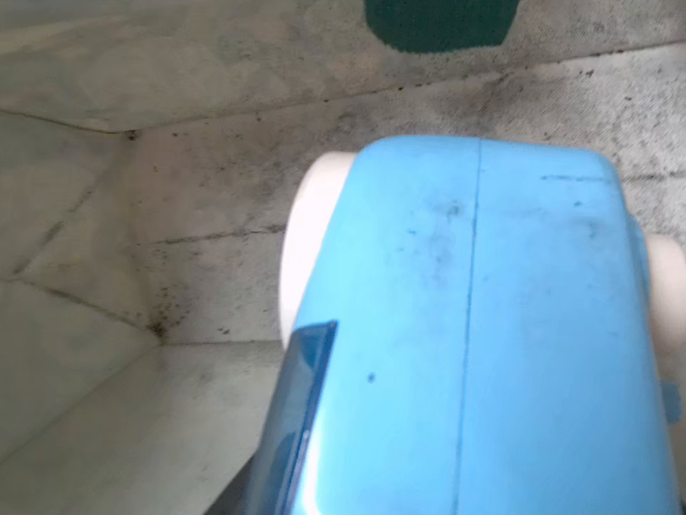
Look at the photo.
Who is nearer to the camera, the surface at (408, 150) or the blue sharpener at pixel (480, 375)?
The blue sharpener at pixel (480, 375)
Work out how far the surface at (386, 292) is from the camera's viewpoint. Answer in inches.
Around 2.9in
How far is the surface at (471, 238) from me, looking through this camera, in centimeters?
Around 7.6cm
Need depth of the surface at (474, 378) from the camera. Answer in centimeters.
Around 6.6cm
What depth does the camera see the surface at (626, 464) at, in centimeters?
Around 5.8cm
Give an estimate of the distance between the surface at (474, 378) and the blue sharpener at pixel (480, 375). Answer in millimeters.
Around 1mm
